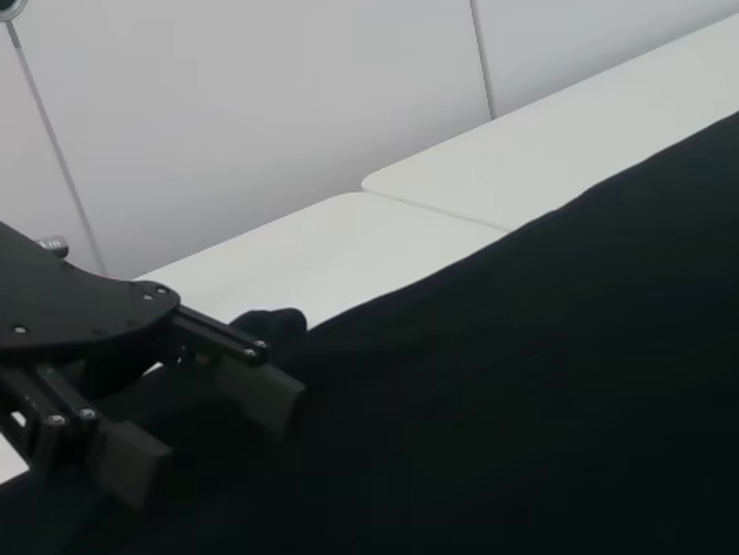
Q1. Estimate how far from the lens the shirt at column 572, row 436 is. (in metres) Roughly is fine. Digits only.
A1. 0.44

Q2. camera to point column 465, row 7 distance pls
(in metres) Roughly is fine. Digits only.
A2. 0.92

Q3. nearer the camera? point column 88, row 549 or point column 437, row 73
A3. point column 88, row 549

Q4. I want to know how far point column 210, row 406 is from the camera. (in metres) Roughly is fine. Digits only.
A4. 0.52

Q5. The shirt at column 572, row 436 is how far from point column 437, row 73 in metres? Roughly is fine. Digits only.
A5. 0.55

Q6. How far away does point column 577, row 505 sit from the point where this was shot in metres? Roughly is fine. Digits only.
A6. 0.39

